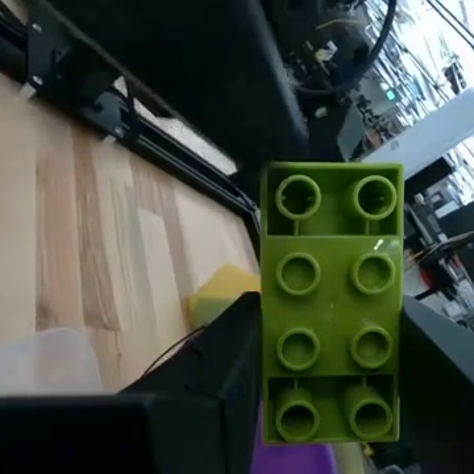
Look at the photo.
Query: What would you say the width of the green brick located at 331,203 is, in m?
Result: About 0.031 m.
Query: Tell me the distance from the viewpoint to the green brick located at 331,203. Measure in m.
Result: About 0.097 m.
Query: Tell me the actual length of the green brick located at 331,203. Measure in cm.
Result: About 6.3 cm.
